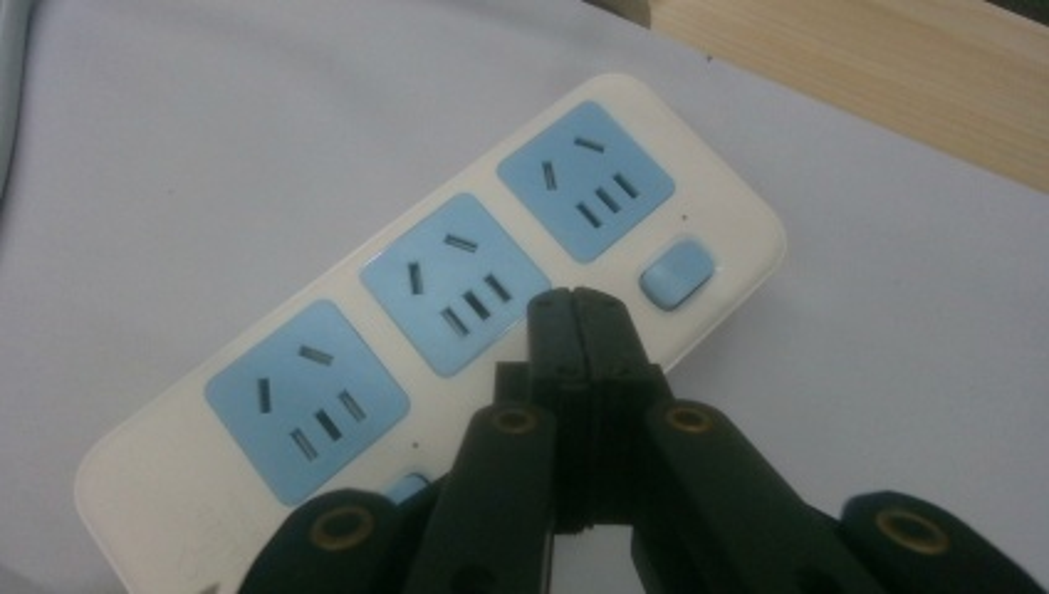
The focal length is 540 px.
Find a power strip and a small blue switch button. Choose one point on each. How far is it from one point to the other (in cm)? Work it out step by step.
Power strip: at (602, 204), depth ≈ 13.4 cm
Small blue switch button: at (676, 275), depth ≈ 12.9 cm
Offset across the image ≈ 2.5 cm
Depth offset = 13.4 - 12.9 = 0.5 cm
Total distance = √(offset across the image² + depth offset²) = √(2.5² + 0.5²) = 2.5 cm
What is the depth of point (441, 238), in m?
0.13
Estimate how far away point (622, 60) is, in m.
0.18
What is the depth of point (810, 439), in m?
0.15
